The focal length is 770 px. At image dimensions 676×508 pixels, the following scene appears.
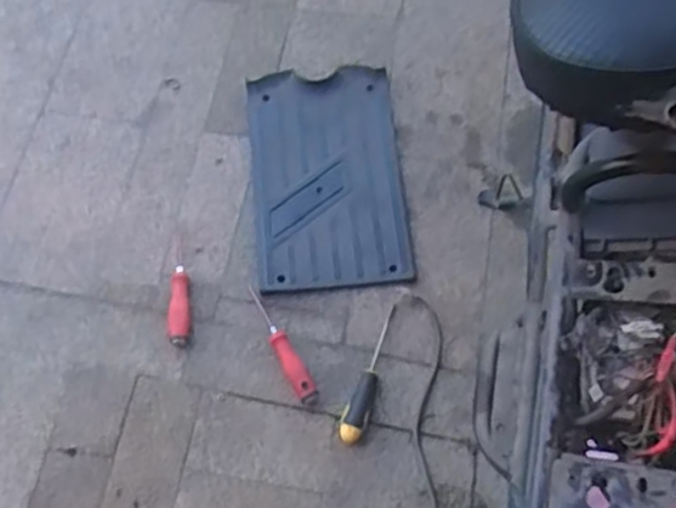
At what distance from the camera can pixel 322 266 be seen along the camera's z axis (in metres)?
1.185

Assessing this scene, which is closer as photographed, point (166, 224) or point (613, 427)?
point (613, 427)

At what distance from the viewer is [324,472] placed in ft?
3.458

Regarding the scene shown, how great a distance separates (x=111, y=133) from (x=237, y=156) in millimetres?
226

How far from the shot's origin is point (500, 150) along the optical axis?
1285 millimetres

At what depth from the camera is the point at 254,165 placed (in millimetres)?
1284

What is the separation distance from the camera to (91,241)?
1.220 meters

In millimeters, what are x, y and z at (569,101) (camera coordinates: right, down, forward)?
(168, -111, 569)

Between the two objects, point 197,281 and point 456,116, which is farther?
point 456,116

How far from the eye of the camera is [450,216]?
1232mm

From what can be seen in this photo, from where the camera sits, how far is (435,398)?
43.24 inches

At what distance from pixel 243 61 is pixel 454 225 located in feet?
1.585

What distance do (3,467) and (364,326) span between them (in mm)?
550

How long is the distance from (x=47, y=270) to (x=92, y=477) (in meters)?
0.339

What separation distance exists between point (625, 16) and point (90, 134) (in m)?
1.004

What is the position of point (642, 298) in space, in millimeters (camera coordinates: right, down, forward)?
(249, 36, 643)

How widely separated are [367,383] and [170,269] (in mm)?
353

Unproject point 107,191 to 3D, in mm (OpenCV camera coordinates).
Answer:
(-382, -104, 1263)

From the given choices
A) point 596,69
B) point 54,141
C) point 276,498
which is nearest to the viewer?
point 596,69

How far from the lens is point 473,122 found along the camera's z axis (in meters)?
1.310

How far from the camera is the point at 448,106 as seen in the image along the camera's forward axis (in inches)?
52.04

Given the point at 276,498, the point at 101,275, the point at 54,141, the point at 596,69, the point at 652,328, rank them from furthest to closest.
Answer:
the point at 54,141 > the point at 101,275 > the point at 276,498 > the point at 652,328 > the point at 596,69

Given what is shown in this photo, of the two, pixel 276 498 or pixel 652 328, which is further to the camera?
pixel 276 498
